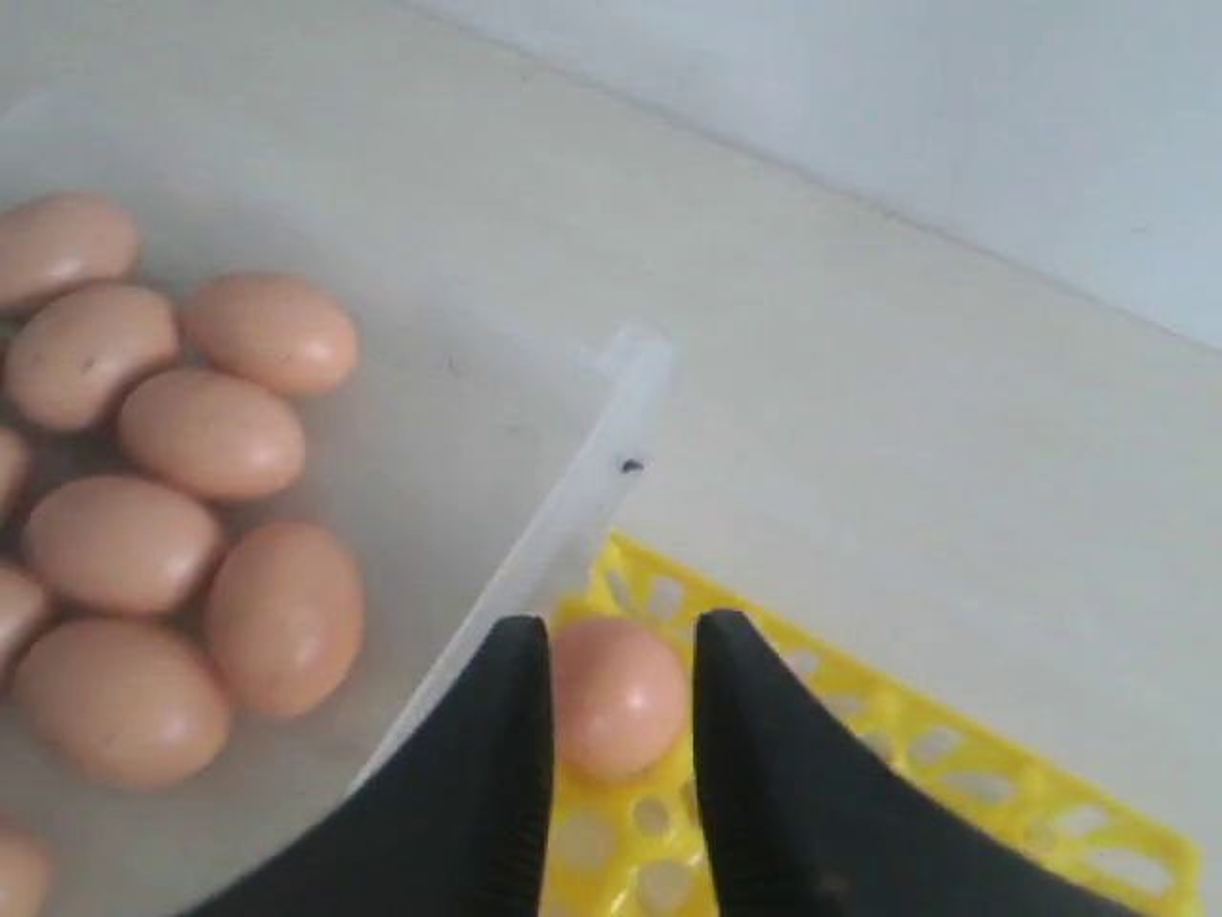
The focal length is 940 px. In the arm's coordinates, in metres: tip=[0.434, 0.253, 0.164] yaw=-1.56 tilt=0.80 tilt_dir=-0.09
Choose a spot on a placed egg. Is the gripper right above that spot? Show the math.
Placed egg: at (615, 692)
Spot straight below the gripper: (536, 790)
Error right in the image ~ 0.015 m
Error up in the image ~ 0.019 m
Image right, in the arm's axes = (cos(yaw), sin(yaw)) = (cos(-1.56), sin(-1.56)) = (0.011, -1.000)
Image up, in the arm's axes = (-sin(yaw), cos(yaw)) = (1.000, 0.011)
Move = error right * image right + error up * image up = 0.015 * (0.011, -1.000) + 0.019 * (1.000, 0.011) = (0.019, -0.015) m
Goal = tip + move = (0.434, 0.253) + (0.019, -0.015) = (0.453, 0.238) m
Length of the move = sqrt(0.019**2 + (-0.015)**2) = 0.024 m
Lined up (within 0.02 m)? 0.024 >= 0.02, so no
